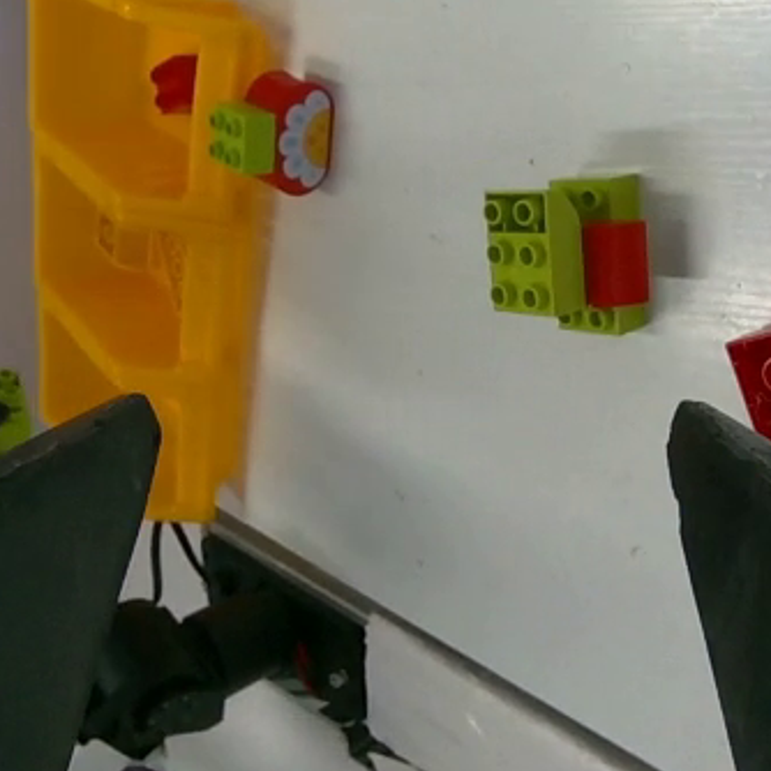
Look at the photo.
Query: What gripper opening do I need for the lime green lego seen at (241, 128)? Use centimeters. A rough figure will do.
Result: 3
Query: Please compute the straight-line distance between the lime green lego seen at (241, 128) and the lime green brick seen at (603, 197). Use centimeters. A rough figure will do.
Result: 21
Query: Which is farther out, the lime green lego seen at (241, 128) or the lime green brick seen at (603, 197)?
Result: lime green lego
